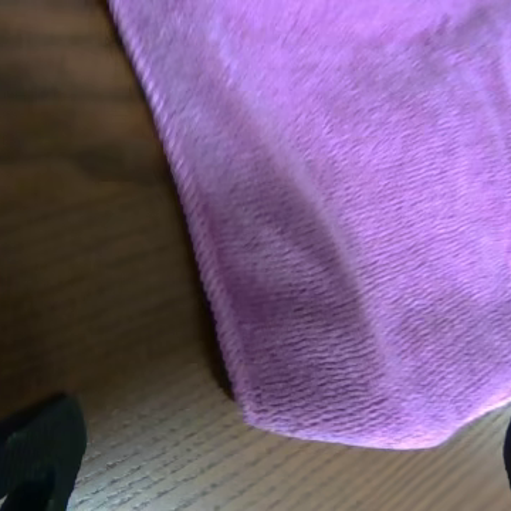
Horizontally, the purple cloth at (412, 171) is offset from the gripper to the right.
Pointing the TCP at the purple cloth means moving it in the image up.
